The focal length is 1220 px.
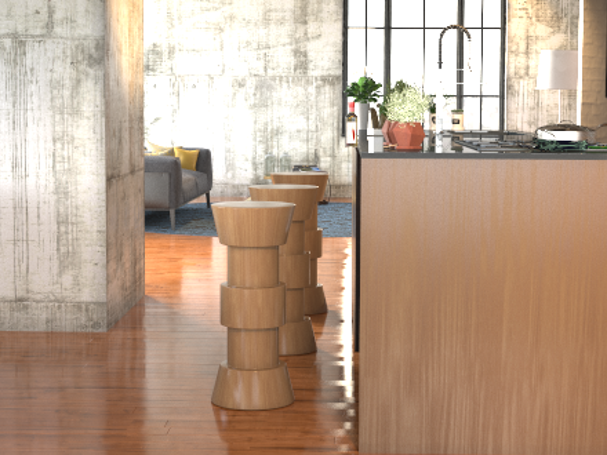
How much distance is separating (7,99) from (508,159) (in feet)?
12.6

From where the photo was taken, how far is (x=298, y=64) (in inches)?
735

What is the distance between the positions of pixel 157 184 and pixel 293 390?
789 cm

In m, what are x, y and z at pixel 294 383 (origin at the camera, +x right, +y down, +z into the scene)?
(-0.05, 0.81, 6.38)

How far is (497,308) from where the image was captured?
506 centimetres

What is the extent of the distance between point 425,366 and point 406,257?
0.46 meters

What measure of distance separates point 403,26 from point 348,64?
1.02 m

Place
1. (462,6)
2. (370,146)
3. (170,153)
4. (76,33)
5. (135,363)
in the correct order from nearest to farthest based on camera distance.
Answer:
(370,146), (135,363), (76,33), (170,153), (462,6)

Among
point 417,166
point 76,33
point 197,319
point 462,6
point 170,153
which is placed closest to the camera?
point 417,166

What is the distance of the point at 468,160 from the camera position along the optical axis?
16.4 ft

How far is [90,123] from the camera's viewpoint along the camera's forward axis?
25.2 ft

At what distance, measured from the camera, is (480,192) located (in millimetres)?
5011

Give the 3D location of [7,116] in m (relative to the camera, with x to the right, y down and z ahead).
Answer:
(-1.86, -0.70, 7.68)

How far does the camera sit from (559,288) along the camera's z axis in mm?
5040

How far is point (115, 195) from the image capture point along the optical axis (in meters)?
8.03

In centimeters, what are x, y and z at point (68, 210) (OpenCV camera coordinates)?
(-148, -11, 773)

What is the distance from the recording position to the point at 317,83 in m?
18.7

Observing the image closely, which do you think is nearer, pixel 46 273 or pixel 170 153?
pixel 46 273

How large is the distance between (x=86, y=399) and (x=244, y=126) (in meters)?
13.0

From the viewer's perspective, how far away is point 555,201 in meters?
5.00

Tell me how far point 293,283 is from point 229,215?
141 centimetres

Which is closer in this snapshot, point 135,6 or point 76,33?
point 76,33
